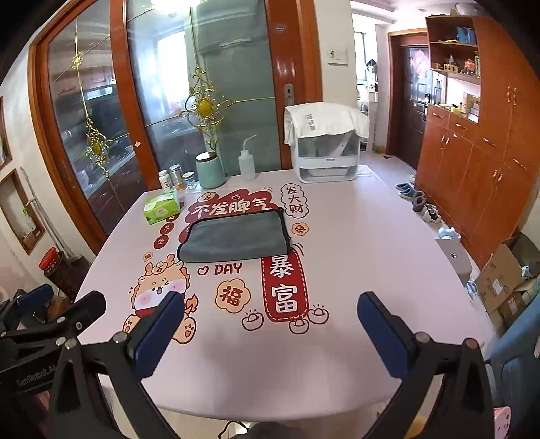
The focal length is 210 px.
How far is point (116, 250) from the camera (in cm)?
58.9
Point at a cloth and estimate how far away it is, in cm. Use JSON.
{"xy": [314, 119], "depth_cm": 60.2}
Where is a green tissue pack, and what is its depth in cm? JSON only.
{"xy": [162, 206], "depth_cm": 66.0}
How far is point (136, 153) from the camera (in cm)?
77.9
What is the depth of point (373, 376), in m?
0.265
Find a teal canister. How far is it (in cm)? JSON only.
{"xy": [209, 165], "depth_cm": 75.4}
